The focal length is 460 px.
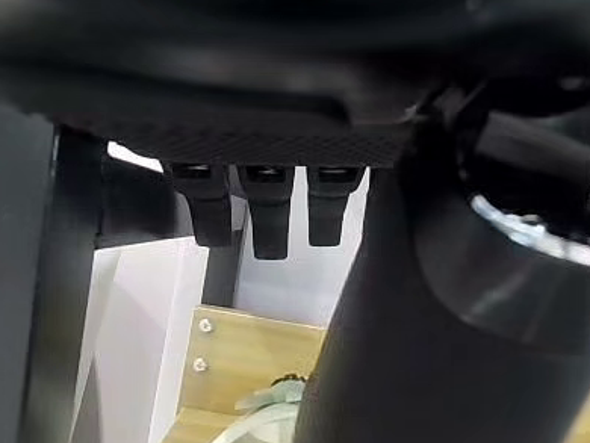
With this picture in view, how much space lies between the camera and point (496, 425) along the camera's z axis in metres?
0.06

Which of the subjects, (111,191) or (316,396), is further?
(111,191)

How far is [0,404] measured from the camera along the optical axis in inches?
4.04

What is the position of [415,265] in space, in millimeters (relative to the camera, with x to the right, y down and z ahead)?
(15, 6, 58)

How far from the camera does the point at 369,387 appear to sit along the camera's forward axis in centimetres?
6.6

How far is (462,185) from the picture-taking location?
0.06 m

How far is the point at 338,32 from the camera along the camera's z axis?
0.05m

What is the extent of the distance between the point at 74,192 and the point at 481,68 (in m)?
0.09

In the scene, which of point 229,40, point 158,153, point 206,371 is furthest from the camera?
point 206,371

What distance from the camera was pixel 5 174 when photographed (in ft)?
0.33

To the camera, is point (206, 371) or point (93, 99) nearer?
point (93, 99)

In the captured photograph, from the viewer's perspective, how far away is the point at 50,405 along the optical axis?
0.11m

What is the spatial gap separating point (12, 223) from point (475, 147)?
3.67 inches

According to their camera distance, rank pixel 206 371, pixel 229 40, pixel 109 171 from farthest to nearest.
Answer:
1. pixel 206 371
2. pixel 109 171
3. pixel 229 40

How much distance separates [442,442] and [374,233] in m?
0.03

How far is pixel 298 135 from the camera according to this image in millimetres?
66

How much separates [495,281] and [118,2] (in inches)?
1.98

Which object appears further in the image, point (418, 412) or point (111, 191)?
point (111, 191)

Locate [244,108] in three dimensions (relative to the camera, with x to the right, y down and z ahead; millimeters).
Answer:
(-6, -14, 58)

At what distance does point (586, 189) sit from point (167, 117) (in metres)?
0.06

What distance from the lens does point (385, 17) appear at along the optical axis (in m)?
0.05

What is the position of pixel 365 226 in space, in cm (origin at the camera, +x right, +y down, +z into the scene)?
(1.1, 0.1, 7.0)
